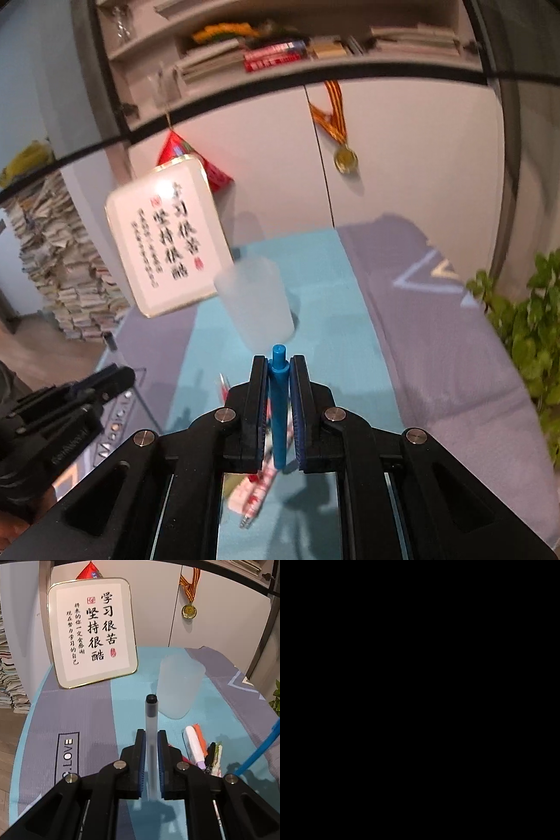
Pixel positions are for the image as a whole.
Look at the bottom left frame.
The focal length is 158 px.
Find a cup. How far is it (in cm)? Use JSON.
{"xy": [179, 686], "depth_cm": 24.0}
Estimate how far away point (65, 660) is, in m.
0.29
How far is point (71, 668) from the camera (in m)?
0.30
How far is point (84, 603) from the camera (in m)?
0.27
